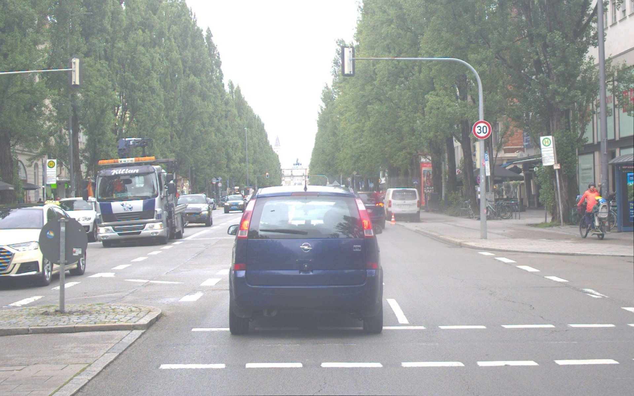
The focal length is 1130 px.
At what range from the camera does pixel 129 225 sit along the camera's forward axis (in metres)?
36.4

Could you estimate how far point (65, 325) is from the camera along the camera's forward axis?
516 inches

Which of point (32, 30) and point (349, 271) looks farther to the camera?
point (32, 30)

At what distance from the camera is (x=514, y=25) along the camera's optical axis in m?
44.3

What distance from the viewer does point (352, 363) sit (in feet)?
35.2

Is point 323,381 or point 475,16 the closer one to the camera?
point 323,381

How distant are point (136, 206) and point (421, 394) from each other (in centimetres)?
2828

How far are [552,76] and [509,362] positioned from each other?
118 ft

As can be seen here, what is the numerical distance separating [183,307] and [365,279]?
186 inches

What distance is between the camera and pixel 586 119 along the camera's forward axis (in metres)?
44.1

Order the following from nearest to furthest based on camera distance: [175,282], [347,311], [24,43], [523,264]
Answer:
[347,311] < [175,282] < [523,264] < [24,43]

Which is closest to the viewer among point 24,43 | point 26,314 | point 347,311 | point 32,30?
point 347,311

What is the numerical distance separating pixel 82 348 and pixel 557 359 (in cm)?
472

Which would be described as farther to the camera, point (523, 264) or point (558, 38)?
point (558, 38)

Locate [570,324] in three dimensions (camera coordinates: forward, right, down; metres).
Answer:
(13.46, 3.04, 1.54)

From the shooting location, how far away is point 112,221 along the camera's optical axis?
36.4 m

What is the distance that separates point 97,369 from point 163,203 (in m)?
26.6

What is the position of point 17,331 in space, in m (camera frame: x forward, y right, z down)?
(12.78, -3.36, 1.54)

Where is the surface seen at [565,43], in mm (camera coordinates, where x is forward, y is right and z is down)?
(42245, 9350, -5603)

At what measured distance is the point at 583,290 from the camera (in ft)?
59.7

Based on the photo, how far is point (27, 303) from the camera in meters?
16.9

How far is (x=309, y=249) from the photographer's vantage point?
37.8 feet

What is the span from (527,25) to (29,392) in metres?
37.8
